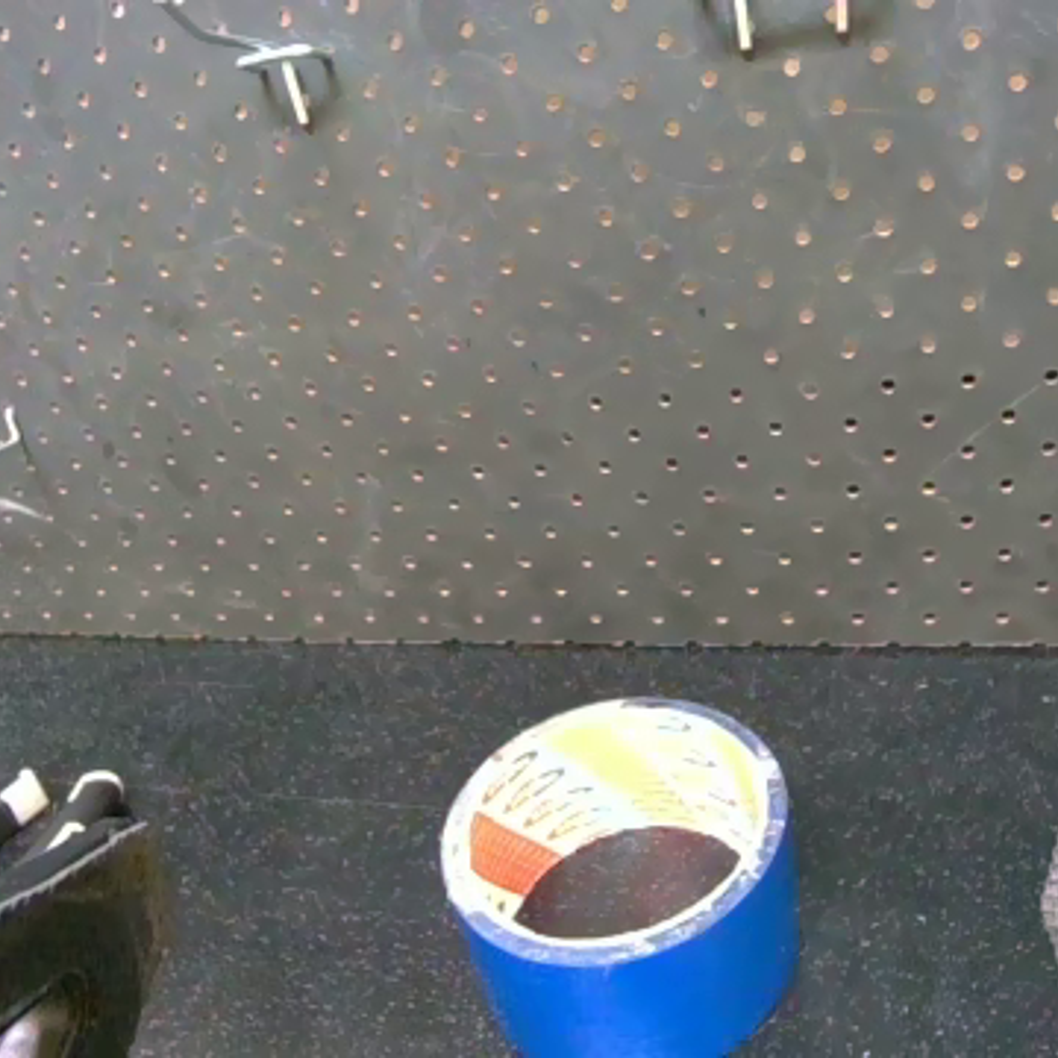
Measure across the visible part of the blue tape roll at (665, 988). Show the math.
Real span ~ 8.9 cm
Edge pixels: (445, 878), (794, 878)
Apparent span = 794 - 445 = 349 px
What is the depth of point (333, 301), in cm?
36.5
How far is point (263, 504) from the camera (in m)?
0.41
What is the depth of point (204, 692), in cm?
41.9
